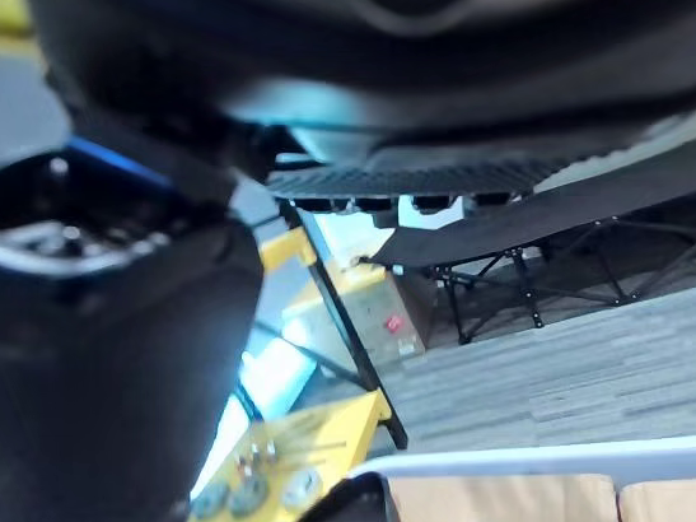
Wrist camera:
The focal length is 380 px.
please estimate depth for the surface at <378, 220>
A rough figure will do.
Approx. 12 cm.
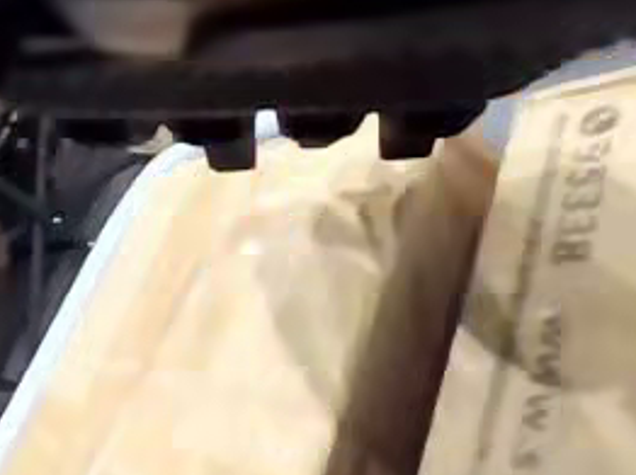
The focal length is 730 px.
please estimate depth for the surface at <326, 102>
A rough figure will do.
Approx. 7 cm.
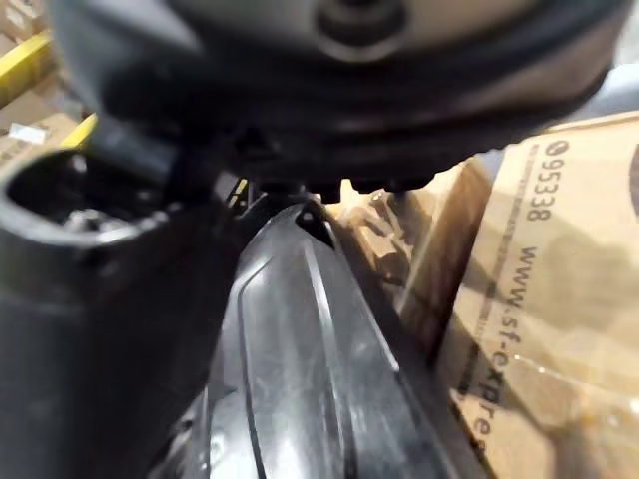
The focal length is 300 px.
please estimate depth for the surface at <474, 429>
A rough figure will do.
Approx. 10 cm.
